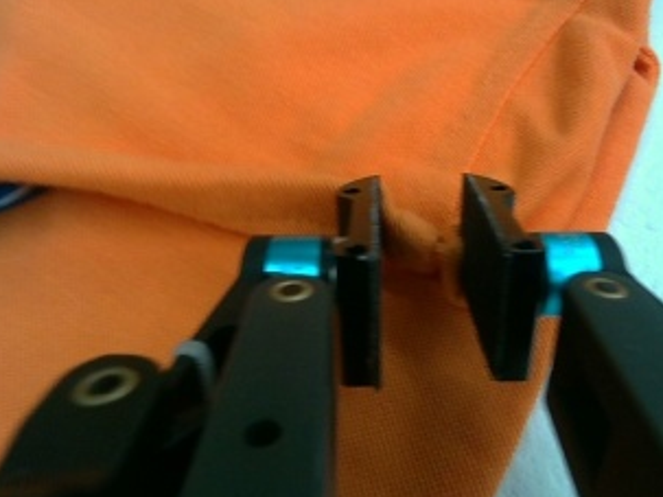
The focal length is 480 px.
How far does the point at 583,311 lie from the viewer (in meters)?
0.065

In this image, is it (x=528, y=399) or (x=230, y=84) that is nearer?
(x=528, y=399)

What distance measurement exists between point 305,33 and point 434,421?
0.379ft

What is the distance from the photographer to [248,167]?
119 millimetres

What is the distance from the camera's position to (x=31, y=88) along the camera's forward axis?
140 mm

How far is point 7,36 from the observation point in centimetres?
15.1

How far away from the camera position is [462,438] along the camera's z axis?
3.43 inches

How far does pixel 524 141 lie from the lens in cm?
11.8

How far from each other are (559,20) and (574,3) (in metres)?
0.011

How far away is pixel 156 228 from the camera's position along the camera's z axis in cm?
11.9

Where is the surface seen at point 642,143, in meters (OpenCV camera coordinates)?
(0.089, -0.030, 0.127)

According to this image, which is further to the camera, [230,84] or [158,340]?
[230,84]

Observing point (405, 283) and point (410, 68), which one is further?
point (410, 68)

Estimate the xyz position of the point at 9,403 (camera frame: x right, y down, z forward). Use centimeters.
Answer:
(-6.6, 3.2, 10.5)

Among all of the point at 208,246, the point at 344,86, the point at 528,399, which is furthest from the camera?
the point at 344,86

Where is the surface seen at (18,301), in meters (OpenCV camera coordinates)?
(-0.070, 0.012, 0.114)

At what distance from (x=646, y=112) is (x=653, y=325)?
0.096m

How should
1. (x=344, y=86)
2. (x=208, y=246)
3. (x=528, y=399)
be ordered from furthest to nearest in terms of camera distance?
(x=344, y=86) > (x=208, y=246) > (x=528, y=399)

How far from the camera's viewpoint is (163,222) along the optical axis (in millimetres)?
120

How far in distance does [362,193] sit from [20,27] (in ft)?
0.414

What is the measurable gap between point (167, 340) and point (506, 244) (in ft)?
0.241

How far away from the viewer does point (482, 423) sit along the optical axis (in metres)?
0.088
